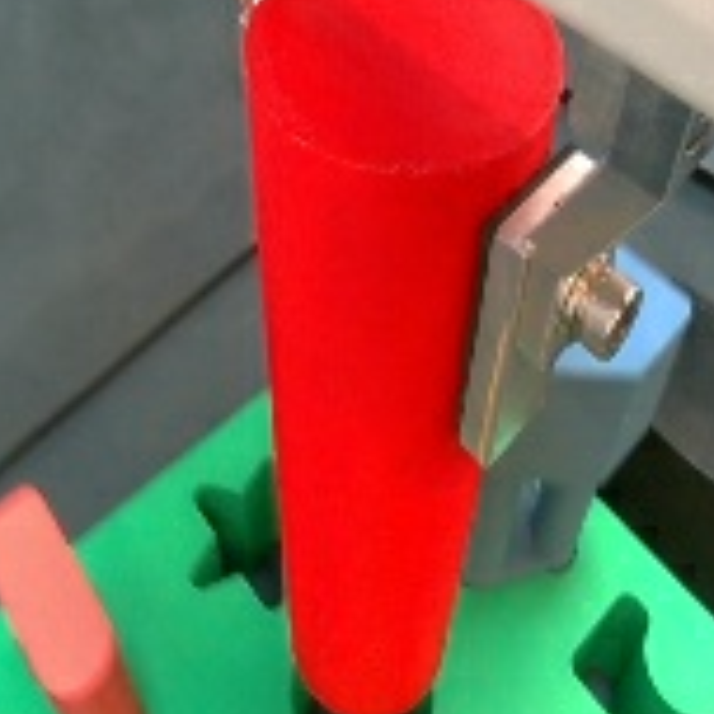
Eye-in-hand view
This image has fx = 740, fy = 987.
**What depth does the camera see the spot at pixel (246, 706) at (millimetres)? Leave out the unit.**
258

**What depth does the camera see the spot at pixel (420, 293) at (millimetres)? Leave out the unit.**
128

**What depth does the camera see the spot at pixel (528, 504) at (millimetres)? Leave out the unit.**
283

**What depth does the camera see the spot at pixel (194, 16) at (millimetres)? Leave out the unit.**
439

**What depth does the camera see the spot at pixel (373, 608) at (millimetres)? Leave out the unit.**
180

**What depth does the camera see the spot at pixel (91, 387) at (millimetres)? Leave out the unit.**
394

